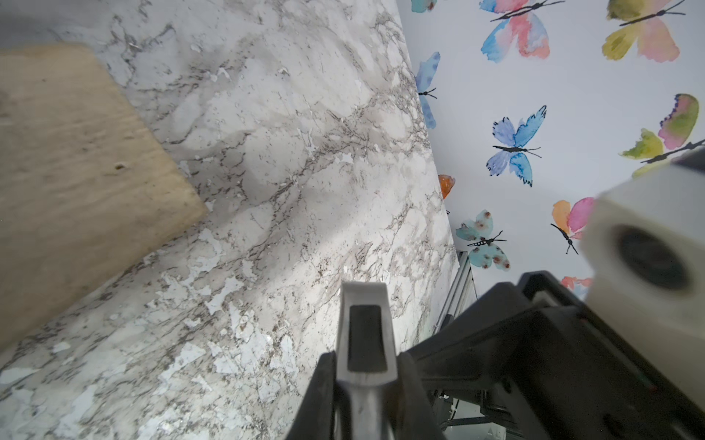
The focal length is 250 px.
**The point at [587, 90] and the point at [250, 58]: which of them is farther from the lens?**
The point at [587, 90].

**Camera distance of the point at [262, 195]?**
202 millimeters.

**Find the depth of the point at [494, 130].**
512 millimeters.

**What distance separates the point at [202, 255] from the point at [587, 90]?**
607 millimeters.

